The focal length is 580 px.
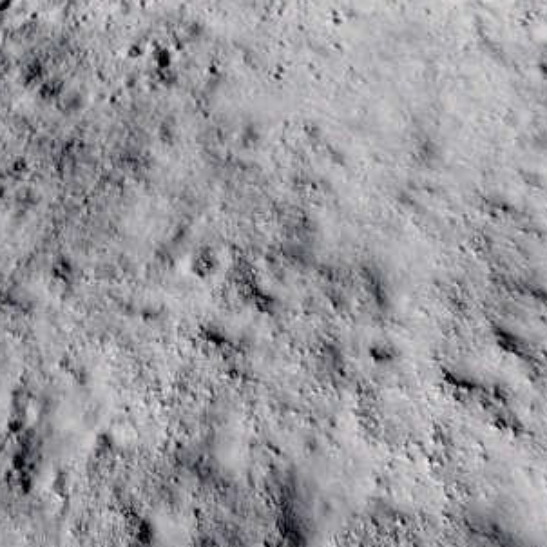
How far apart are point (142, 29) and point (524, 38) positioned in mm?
10912

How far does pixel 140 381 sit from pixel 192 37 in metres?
11.4

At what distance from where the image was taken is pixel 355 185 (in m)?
11.8

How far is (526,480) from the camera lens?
6.98 metres

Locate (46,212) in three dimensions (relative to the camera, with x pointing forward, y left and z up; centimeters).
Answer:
(1315, 451, 124)

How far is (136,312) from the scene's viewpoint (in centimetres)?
1067

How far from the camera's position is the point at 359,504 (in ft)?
24.2

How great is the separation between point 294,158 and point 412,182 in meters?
2.71

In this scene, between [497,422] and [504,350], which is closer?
[497,422]

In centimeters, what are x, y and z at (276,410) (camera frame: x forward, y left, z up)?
(866, -11, -202)

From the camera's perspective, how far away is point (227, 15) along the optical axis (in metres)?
17.8

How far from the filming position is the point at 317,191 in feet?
39.3

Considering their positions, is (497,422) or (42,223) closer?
(497,422)

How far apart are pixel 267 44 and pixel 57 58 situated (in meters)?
5.94

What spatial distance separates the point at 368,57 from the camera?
1502 cm

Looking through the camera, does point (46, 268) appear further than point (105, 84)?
No

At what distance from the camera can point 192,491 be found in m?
8.11

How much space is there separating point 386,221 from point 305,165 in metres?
2.54

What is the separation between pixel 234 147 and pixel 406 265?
535cm

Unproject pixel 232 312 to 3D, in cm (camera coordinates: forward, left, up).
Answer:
(1016, 60, -67)

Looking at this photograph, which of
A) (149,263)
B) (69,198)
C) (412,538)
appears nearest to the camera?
(412,538)

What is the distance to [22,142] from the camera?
15.2 meters

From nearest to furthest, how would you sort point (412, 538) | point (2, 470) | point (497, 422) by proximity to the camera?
point (412, 538), point (497, 422), point (2, 470)
